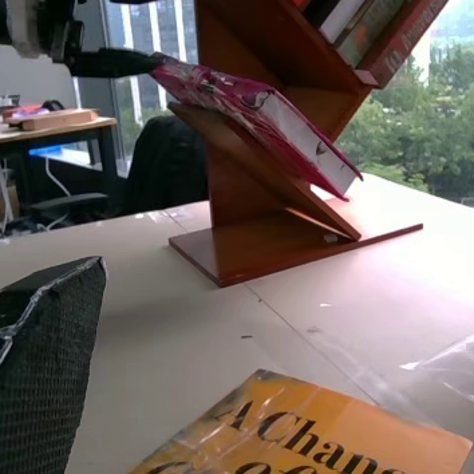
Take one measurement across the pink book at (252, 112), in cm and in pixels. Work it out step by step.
Physical size ≈ 23.1 cm
Edges: (163, 57), (361, 180)
Apparent size = √((361 - 163)² + (180 - 57)²) = 233 px
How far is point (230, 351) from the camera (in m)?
0.446
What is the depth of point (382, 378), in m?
0.399
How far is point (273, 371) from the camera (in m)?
0.412
